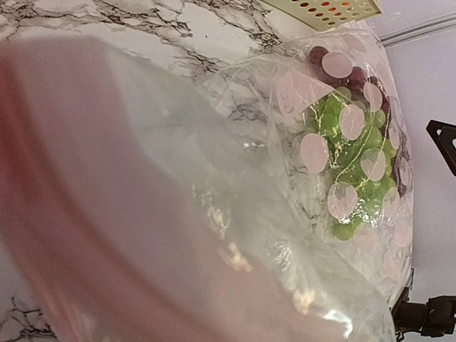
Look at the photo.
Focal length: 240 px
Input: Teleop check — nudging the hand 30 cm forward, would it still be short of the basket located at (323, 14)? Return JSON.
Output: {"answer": false}
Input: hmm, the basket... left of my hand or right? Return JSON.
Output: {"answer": "right"}
